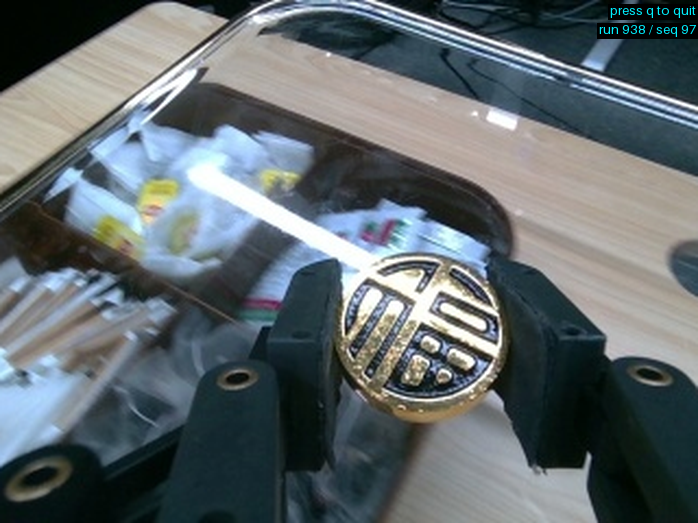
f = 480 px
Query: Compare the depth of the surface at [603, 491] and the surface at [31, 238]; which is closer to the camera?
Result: surface at [603, 491]
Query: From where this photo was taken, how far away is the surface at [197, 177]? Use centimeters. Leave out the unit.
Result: 27.3
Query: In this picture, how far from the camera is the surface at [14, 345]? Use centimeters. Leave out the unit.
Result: 23.6
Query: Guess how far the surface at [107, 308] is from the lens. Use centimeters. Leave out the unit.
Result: 23.8
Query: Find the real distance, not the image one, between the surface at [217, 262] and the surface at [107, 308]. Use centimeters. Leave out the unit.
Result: 5.6
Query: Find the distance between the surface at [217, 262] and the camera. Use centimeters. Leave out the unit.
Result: 24.7
